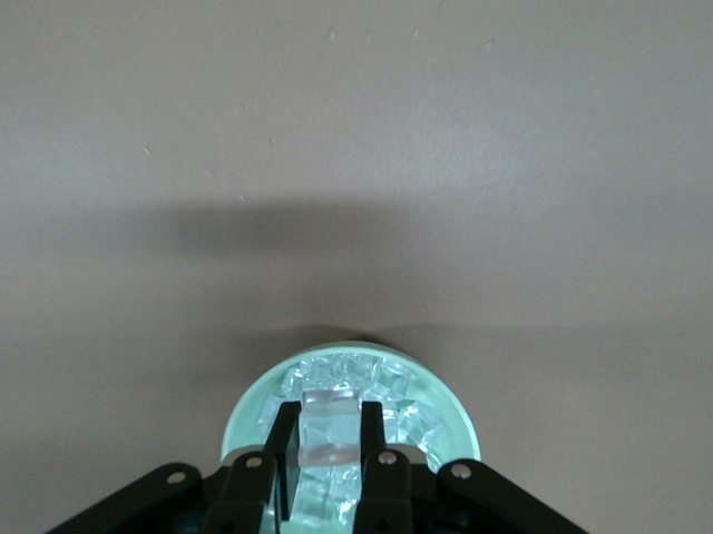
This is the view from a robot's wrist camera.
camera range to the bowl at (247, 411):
228 mm
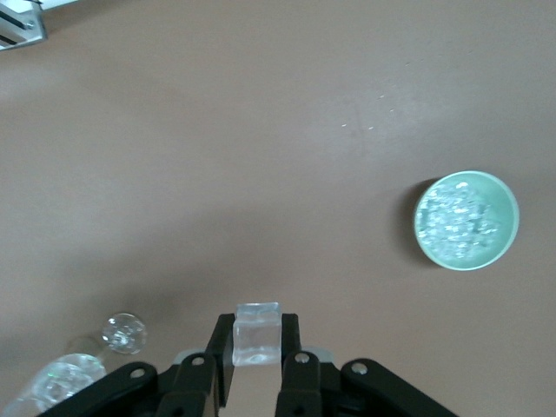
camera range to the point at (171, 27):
479 mm
